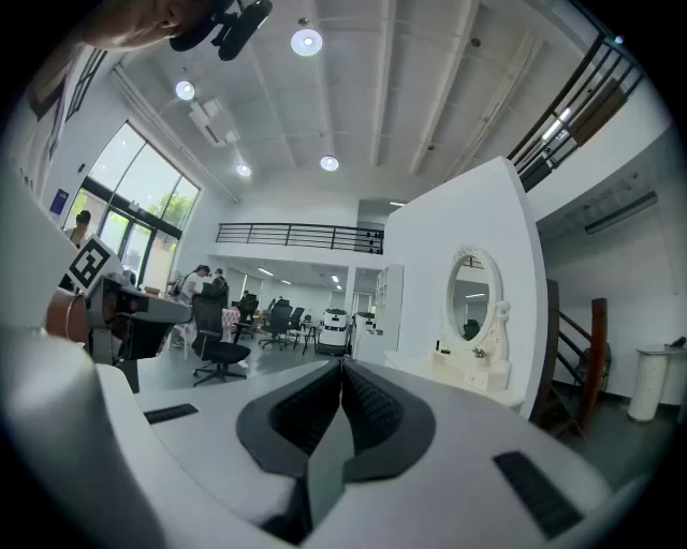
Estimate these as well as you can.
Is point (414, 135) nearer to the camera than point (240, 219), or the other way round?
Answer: Point (414, 135)
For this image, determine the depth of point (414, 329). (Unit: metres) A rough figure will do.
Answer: Roughly 1.7 meters
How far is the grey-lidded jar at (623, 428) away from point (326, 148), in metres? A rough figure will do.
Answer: The camera can't see the grey-lidded jar from here.
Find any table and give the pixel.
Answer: (472, 376)
